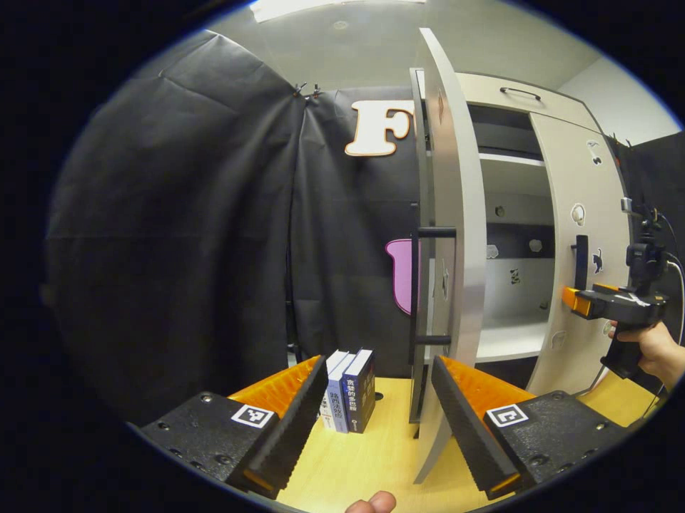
Guess how far the surface at (285,390) is from the lens. A rough figure will do.
Approx. 10 cm
Depth reading at the open cabinet at (512,214)? A rough figure will do.
Approx. 52 cm
Please compare the surface at (216,355) and the surface at (464,187) and say which is nearer to the camera.
The surface at (464,187)
Can you tell how far the surface at (215,265) is from the camera? A rough figure will do.
Approx. 48 cm
distance the surface at (464,187) and the surface at (215,265)
A rough figure will do.
Approx. 52 cm
Depth to the surface at (256,218), please. A rough figure will do.
Approx. 59 cm
Is the surface at (203,216) farther from the camera than the surface at (395,128)? Reply YES or NO.
NO
